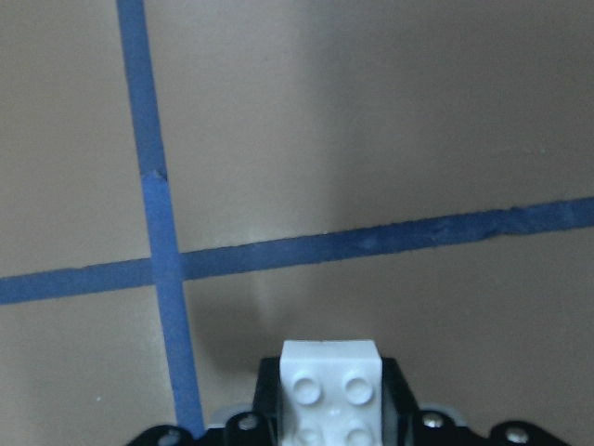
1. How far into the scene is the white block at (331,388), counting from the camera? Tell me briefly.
5.7 inches.
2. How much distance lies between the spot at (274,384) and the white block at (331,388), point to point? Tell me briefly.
They're about 0.8 inches apart.
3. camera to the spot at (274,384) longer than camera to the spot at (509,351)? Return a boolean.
False
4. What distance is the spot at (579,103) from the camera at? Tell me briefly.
Close to 6.0 inches.
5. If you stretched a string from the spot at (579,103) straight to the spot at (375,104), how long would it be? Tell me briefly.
2.8 inches
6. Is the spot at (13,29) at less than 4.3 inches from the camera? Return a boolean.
False
